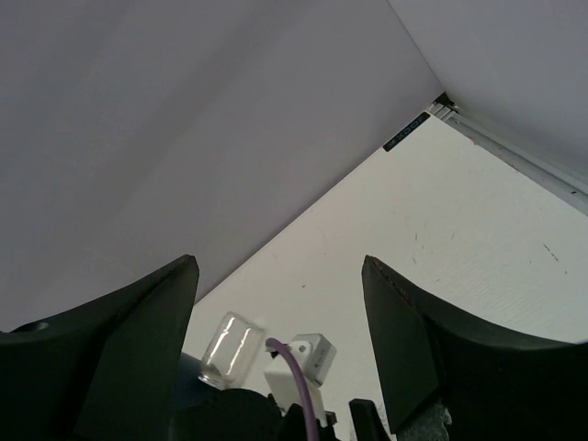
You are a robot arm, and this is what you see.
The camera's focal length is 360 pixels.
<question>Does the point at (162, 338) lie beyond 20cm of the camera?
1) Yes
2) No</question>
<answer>2</answer>
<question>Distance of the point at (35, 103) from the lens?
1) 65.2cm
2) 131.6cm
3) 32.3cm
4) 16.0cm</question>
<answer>1</answer>
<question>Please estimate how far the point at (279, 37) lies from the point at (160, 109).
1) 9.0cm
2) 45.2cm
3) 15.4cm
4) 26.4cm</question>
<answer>4</answer>
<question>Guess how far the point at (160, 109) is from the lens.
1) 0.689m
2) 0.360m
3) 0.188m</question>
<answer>1</answer>
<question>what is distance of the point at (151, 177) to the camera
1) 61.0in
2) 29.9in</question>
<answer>2</answer>
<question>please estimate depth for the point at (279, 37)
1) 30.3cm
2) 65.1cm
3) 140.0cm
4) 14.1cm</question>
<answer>2</answer>
